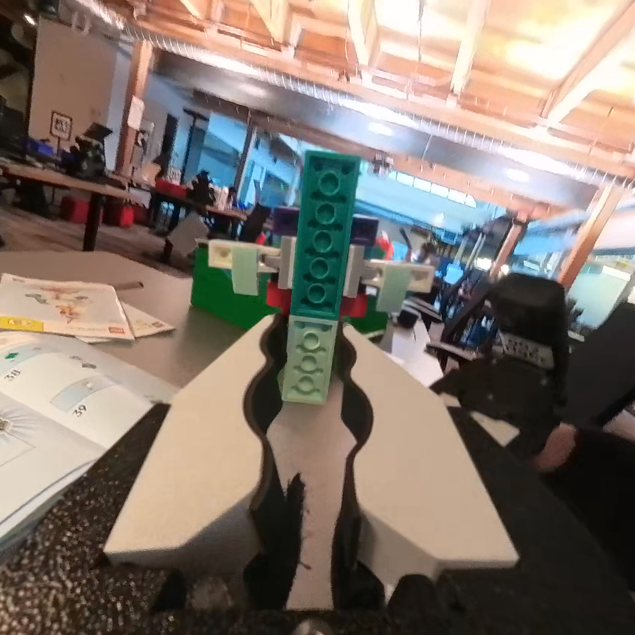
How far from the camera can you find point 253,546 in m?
0.066

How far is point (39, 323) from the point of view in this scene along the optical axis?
15.95 inches

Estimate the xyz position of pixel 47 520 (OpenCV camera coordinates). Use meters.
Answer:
(-0.046, 0.036, 0.063)

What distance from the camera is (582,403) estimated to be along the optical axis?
0.877 metres

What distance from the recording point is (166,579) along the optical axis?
5.5 cm

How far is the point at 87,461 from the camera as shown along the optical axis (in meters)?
0.218

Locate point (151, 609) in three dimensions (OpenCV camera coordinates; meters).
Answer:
(-0.023, 0.042, 0.051)

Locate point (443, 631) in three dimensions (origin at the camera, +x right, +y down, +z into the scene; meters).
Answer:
(0.016, 0.040, 0.046)

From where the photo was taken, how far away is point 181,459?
0.076m

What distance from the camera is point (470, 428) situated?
0.087 meters

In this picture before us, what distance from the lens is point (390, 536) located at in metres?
0.063

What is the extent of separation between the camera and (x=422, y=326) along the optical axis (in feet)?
6.098
